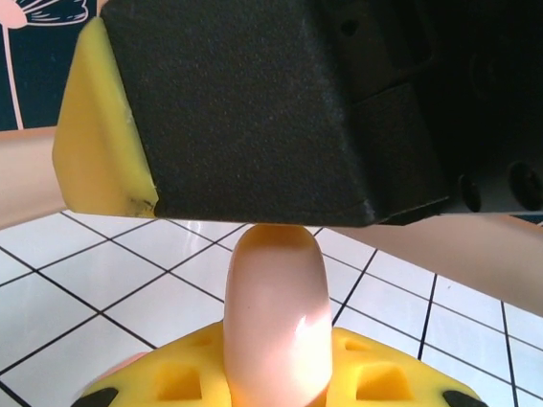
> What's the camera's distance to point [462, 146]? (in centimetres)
5.9 cm
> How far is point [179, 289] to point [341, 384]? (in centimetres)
39.9 cm
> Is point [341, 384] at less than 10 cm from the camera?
yes
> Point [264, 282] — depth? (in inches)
2.6 in
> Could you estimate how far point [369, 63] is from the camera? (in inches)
2.4 in
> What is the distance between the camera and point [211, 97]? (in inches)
2.3 in
